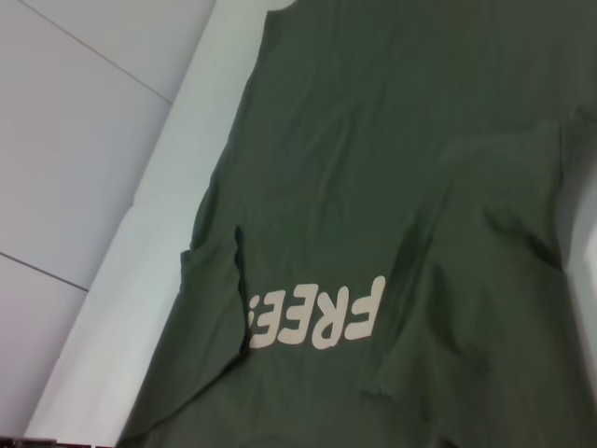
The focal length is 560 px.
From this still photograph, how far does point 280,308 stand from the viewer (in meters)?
0.492

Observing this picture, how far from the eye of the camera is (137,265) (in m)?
0.816

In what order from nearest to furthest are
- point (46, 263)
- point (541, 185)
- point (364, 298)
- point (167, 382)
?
point (541, 185) → point (364, 298) → point (167, 382) → point (46, 263)

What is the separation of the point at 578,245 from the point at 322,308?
0.202 meters

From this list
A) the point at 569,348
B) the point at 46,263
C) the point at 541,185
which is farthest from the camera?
the point at 46,263

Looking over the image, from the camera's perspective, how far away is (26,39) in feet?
3.084

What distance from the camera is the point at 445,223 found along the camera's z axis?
38.4 cm

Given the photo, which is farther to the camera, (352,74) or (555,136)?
(352,74)

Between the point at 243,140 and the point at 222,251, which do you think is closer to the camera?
the point at 222,251

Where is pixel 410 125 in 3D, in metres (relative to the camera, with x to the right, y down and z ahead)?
(0.089, -0.084, 0.475)

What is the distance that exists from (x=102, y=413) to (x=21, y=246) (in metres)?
0.357

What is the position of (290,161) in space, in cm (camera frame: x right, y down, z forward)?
(-1.5, -6.9, 60.7)

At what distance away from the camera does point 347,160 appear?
0.523 metres

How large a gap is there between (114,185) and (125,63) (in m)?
0.232

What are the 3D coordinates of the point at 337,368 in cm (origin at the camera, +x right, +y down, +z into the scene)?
(2.4, 10.2, 40.4)

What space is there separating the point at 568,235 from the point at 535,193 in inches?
1.16

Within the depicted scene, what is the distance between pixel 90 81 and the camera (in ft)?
3.283

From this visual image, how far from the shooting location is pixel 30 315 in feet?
2.927

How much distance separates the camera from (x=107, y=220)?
987mm

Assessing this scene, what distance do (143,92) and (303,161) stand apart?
59.2 centimetres

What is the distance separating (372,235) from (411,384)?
0.148 meters

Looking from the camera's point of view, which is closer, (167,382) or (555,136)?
(555,136)

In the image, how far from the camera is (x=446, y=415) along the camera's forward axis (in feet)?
0.999
